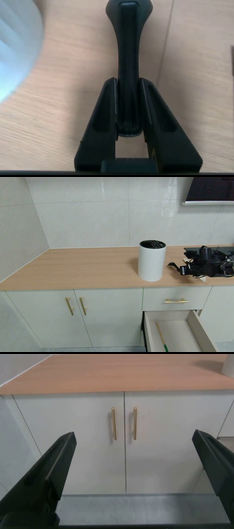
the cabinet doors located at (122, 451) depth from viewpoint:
747 millimetres
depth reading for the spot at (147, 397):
571 millimetres
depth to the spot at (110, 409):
608 millimetres
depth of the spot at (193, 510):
969 millimetres
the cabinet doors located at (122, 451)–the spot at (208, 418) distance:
391 millimetres
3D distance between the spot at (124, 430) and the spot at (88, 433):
153 millimetres
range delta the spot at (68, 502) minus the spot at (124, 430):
395 millimetres
